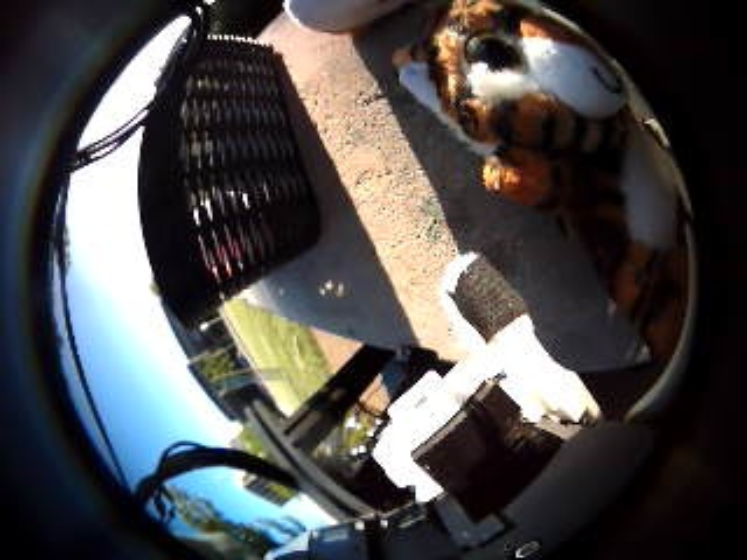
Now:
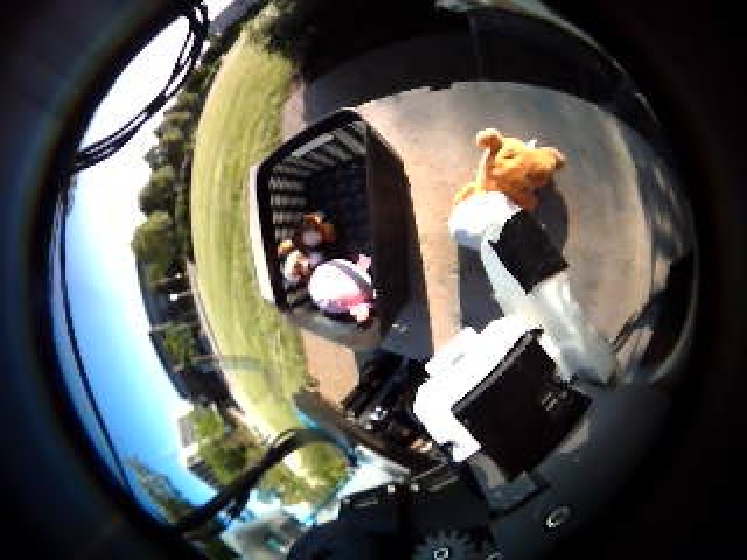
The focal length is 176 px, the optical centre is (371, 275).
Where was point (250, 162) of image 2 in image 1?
hidden
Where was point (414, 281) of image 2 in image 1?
[317, 172]
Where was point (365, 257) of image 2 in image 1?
hidden
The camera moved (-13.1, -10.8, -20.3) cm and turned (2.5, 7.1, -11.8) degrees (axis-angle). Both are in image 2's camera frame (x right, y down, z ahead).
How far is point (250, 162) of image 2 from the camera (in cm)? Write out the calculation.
In image 1: hidden, so can't triangulate
Depth ≈ 157.7 cm
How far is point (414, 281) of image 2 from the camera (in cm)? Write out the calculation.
In image 1: (317, 172)
Lens distortion: too large to triangulate
Depth ≈ 34.3 cm
